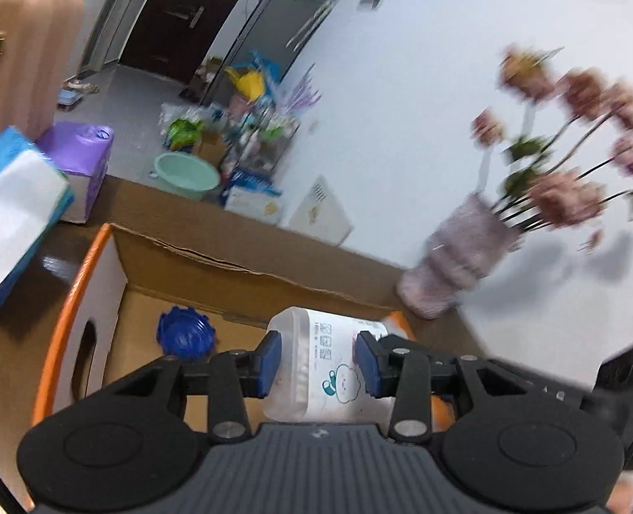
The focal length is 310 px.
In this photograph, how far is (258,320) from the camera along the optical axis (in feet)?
1.07

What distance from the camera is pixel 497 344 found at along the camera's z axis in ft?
1.99

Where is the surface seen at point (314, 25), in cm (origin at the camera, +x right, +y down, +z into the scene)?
(-2.8, -202.6, 216.2)

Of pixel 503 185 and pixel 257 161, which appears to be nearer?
pixel 503 185

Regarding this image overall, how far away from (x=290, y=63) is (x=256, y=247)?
2.59 m

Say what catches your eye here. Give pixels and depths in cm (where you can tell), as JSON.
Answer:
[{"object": "green basin", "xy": [185, 175], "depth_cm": 172.7}, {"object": "open cardboard box", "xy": [223, 272], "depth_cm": 27.7}, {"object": "blue tissue pack", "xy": [19, 202]}, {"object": "purple box", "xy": [82, 160], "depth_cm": 25.2}, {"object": "ridged blue-purple lid", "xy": [185, 330], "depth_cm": 24.7}, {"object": "translucent white plastic bottle", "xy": [323, 360], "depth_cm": 13.6}]

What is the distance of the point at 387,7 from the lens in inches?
53.50

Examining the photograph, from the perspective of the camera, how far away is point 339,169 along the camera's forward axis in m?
1.35

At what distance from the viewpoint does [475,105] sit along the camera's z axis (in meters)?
0.81

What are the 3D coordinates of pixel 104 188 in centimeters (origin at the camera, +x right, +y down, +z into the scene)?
(-28.2, -9.2, 33.7)

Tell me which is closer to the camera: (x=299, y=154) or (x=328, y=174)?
(x=328, y=174)

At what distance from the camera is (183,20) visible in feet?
9.60

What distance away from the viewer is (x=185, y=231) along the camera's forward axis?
376mm

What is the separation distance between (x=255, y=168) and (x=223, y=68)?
1210 millimetres

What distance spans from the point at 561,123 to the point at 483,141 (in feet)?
1.24

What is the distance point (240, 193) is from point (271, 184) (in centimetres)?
35.5

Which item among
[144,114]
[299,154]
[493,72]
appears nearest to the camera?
[493,72]

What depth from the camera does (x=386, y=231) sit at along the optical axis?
102.9 centimetres
